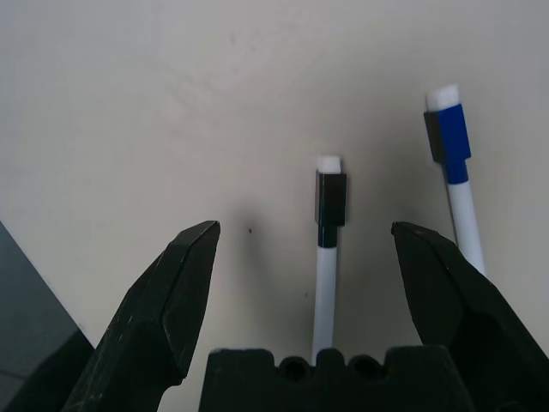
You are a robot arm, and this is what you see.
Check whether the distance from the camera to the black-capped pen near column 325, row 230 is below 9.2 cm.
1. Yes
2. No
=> 2.
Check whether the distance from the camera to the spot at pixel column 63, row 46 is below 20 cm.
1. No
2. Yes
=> 2.
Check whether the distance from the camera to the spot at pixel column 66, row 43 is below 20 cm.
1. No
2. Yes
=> 2.
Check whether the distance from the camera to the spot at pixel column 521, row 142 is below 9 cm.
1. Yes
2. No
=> 2.
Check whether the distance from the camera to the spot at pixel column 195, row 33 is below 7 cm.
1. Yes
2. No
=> 2.
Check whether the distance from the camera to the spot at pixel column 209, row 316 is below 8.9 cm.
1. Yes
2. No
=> 2.
